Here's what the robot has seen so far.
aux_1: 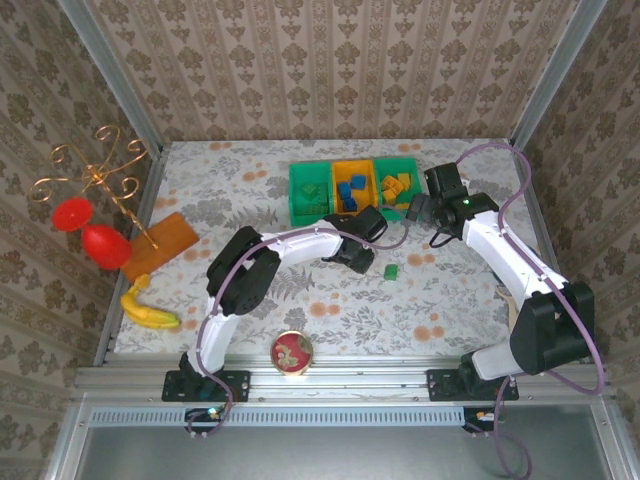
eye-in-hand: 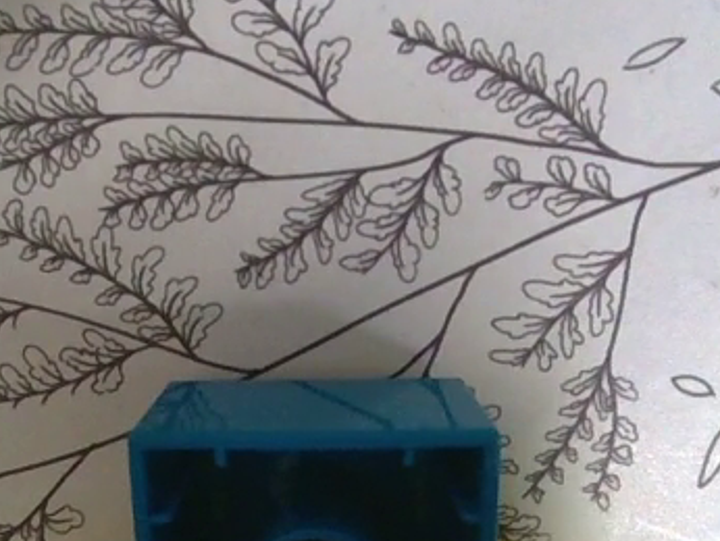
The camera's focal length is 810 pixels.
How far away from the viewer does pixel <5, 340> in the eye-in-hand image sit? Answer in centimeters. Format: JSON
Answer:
{"answer_cm": 9}
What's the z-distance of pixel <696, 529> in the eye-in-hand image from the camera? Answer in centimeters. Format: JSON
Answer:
{"answer_cm": 10}
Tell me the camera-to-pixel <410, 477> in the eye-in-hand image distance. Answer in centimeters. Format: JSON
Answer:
{"answer_cm": 8}
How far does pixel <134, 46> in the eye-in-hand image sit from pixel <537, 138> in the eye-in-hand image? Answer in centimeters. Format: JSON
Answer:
{"answer_cm": 4}
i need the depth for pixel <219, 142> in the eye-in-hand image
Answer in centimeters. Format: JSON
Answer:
{"answer_cm": 9}
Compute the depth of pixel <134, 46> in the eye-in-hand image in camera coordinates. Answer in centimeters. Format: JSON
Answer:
{"answer_cm": 9}
